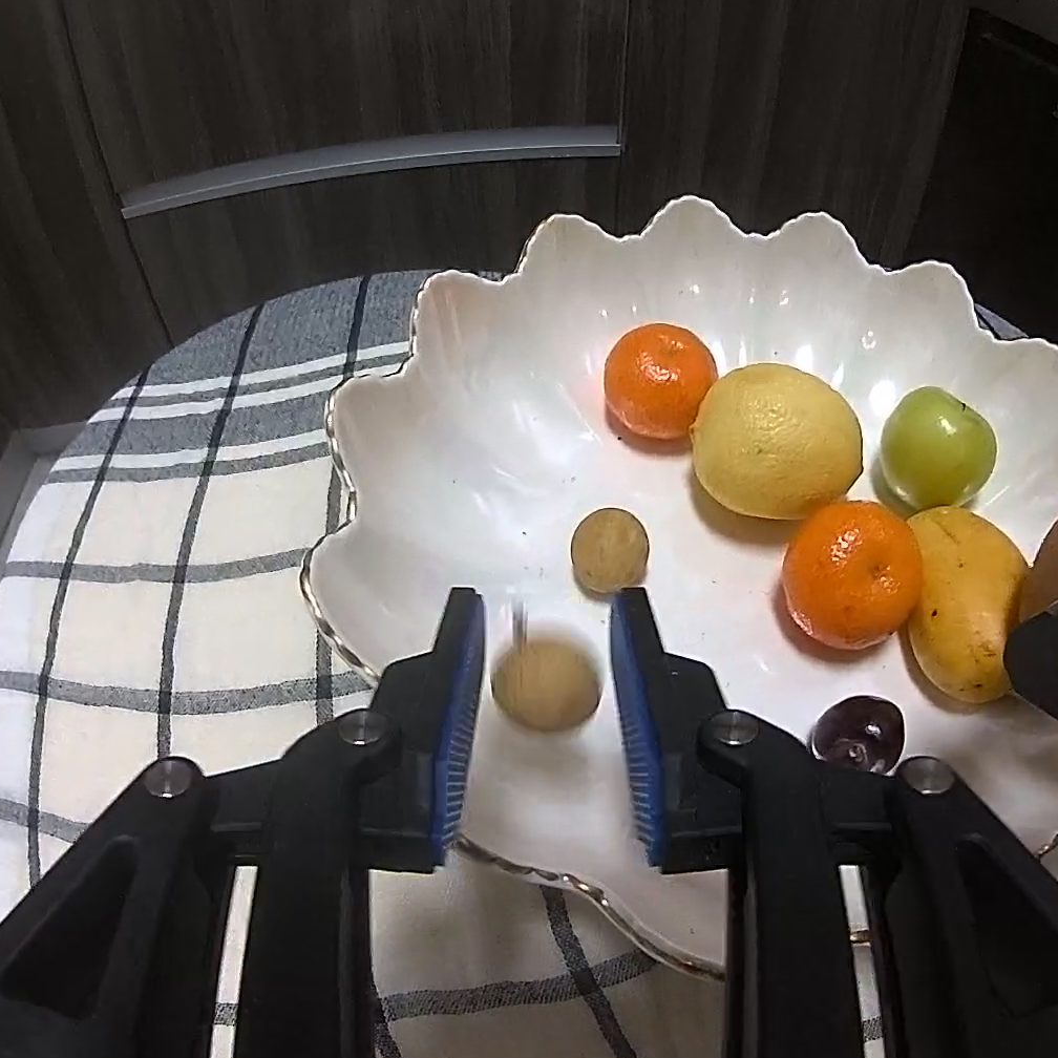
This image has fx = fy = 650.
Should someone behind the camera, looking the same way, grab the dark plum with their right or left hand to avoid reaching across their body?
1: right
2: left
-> 1
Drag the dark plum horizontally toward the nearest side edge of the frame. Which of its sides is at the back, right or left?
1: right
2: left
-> 2
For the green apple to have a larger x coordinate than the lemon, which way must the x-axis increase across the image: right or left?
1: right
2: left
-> 1
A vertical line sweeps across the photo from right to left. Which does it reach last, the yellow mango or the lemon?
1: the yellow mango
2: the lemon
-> 2
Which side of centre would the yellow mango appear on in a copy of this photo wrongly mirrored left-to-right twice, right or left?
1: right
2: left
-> 1
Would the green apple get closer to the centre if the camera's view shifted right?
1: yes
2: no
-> 1
